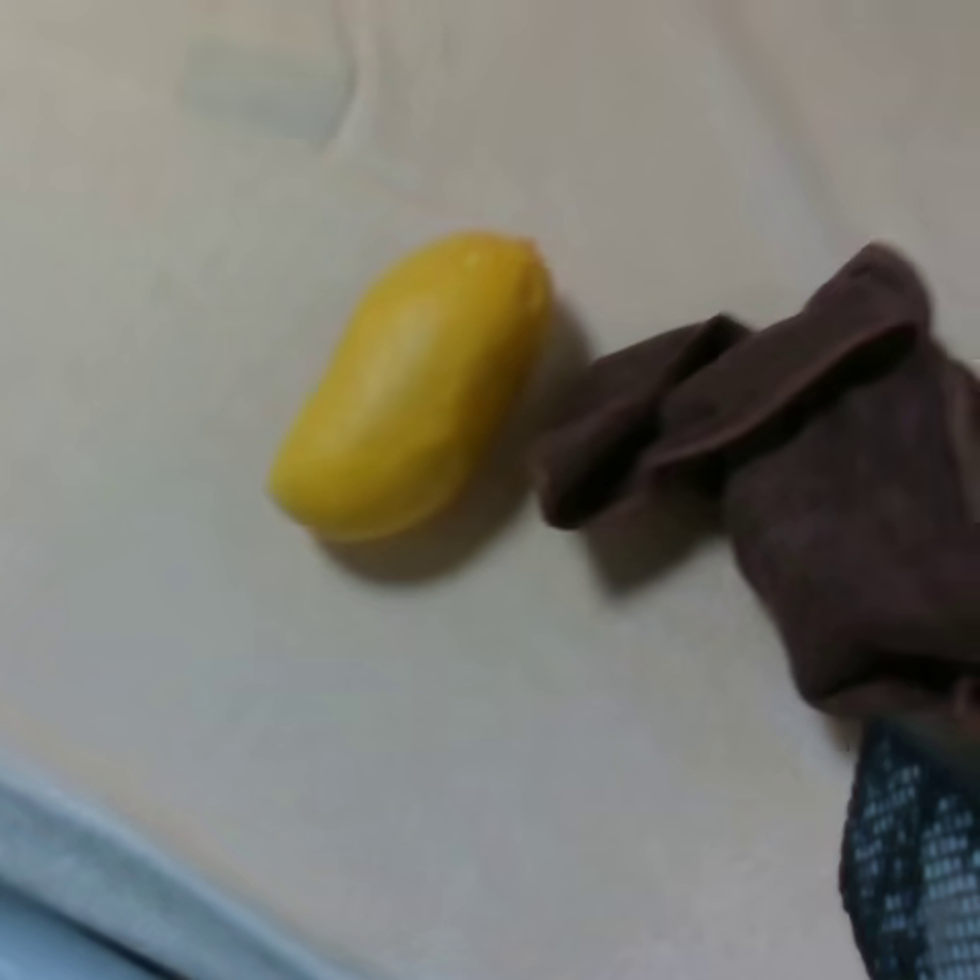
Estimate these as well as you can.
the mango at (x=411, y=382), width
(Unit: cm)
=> roughly 6.1 cm
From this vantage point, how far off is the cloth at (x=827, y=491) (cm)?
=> Close to 36.0 cm.
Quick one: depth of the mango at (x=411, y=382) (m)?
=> Somewhere near 0.393 m.
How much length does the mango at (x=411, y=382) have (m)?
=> 0.116 m.
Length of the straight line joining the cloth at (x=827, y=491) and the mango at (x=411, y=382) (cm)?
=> About 12.7 cm.
